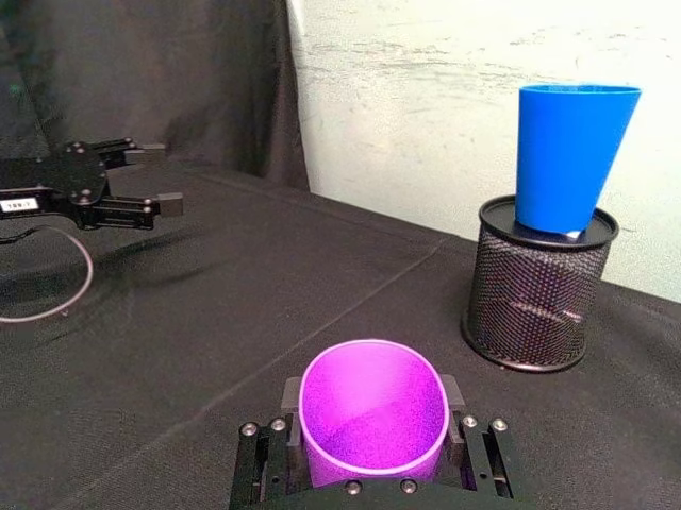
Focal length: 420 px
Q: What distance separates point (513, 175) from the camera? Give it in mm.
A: 684
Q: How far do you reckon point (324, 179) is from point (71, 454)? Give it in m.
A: 0.850
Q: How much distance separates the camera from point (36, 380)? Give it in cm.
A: 28.9
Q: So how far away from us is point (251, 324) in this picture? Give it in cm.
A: 34.2
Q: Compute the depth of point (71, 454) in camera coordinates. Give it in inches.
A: 9.3
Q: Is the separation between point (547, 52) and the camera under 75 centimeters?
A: yes
